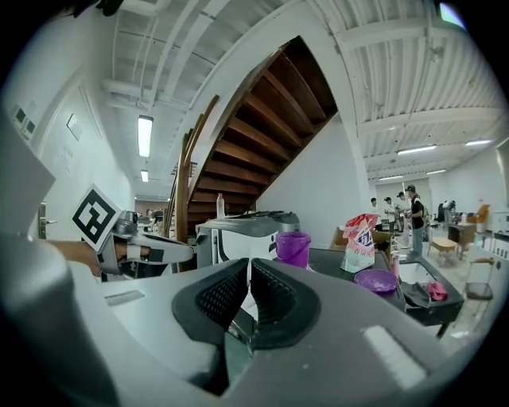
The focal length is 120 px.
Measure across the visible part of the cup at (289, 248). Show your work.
True size ≈ 14.4 cm
Edge pixels: (276, 247), (309, 250)
Apparent size = √((309 − 276)² + (250 − 247)²) = 33 px
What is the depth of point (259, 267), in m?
0.091
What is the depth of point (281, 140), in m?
1.501
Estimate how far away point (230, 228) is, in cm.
81.1
